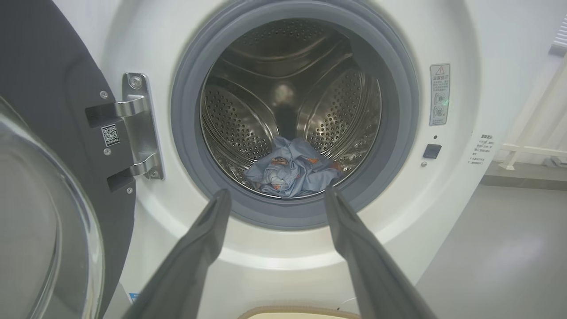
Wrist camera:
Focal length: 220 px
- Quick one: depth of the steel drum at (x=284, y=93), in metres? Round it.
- Looks like 0.60 metres.
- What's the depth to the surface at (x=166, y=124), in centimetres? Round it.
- Maybe 27 centimetres.
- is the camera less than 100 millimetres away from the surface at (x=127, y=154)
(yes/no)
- no
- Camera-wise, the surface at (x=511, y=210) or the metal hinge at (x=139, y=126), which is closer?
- Looks like the metal hinge at (x=139, y=126).
